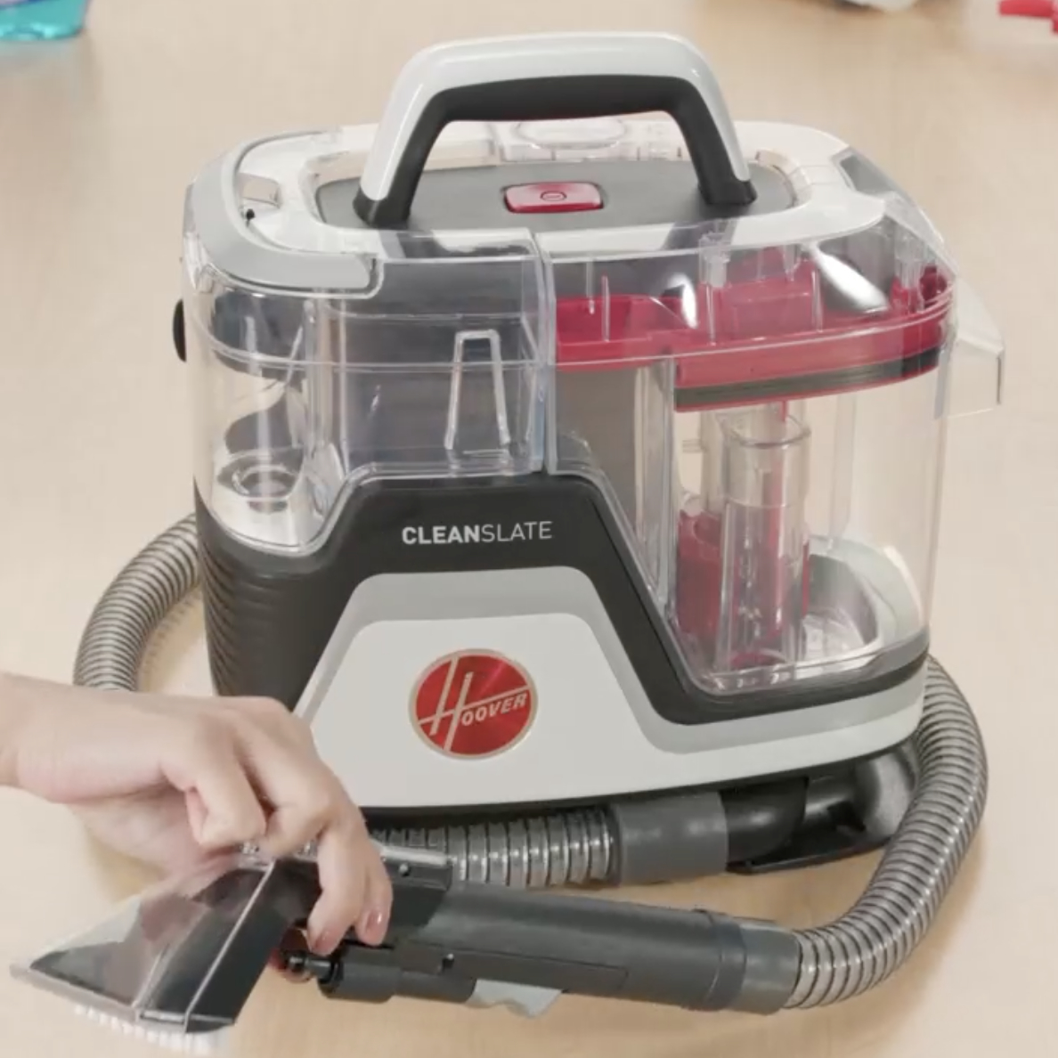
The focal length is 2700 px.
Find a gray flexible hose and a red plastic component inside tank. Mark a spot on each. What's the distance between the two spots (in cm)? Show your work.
Gray flexible hose: at (589, 834), depth: about 116.9 cm
Red plastic component inside tank: at (757, 332), depth: about 109.5 cm
Gap across the image: about 22.2 cm
Depth gap = 116.9 - 109.5 = 7.4 cm
Total distance = sqrt(gap across the image^2 + depth gap^2) = sqrt(22.2^2 + 7.4^2) = 23.4 cm
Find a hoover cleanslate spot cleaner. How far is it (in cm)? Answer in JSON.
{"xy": [564, 538], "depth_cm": 109.8}
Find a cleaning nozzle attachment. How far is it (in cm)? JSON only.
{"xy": [181, 948], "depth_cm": 94.9}
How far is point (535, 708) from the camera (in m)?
1.134
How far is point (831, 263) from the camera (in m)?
1.113
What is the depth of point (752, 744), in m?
1.163
